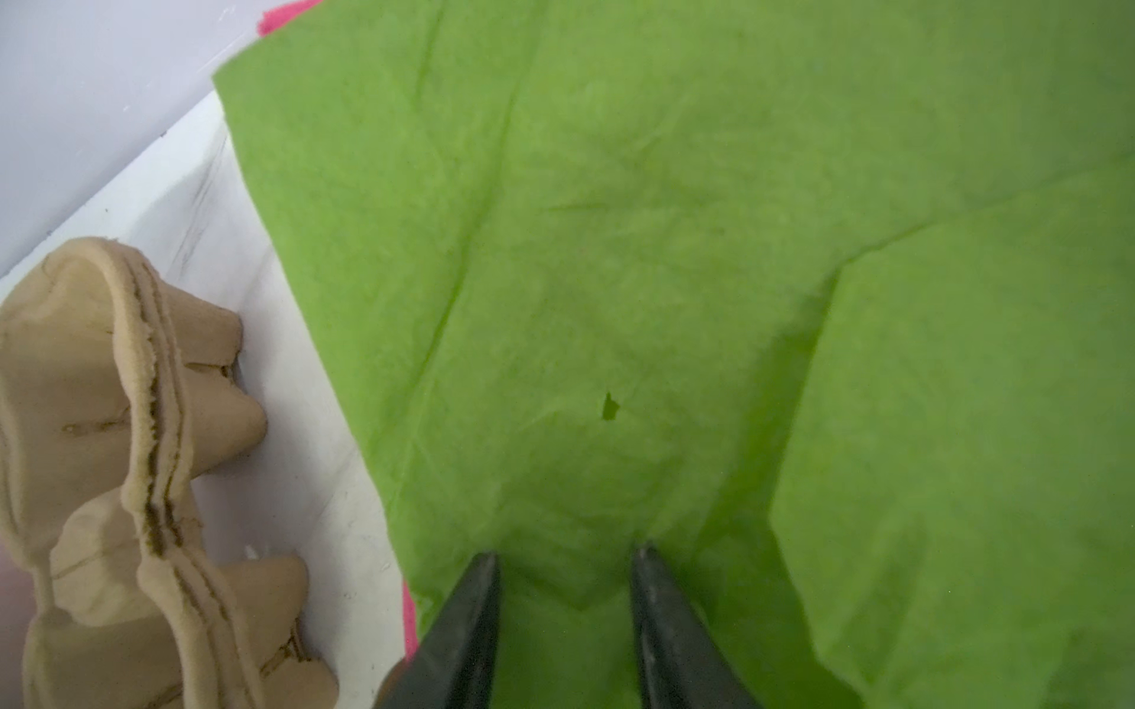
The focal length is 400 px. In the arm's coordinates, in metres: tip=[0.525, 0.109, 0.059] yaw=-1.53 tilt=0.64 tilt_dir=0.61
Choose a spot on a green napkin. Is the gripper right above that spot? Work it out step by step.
Green napkin: at (675, 246)
Going straight down, the gripper lands at: (556, 570)
Gap right in the picture ≈ 0.030 m
Gap up in the picture ≈ 0.068 m
Picture right, in the arm's axes = (cos(yaw), sin(yaw)) = (cos(-1.53), sin(-1.53)) = (0.041, -0.999)
Picture up, in the arm's axes = (-sin(yaw), cos(yaw)) = (0.999, 0.041)
Move = gap right × picture right + gap up × picture up = 0.030 × (0.041, -0.999) + 0.068 × (0.999, 0.041) = (0.069, -0.027) m
New position = tip + move = (0.525, 0.109) + (0.069, -0.027) = (0.594, 0.082) m
Distance to move = √(0.069² + (-0.027)²) = 0.074 m
Lined up (within 0.02 m)? 0.074 ≥ 0.02, so no
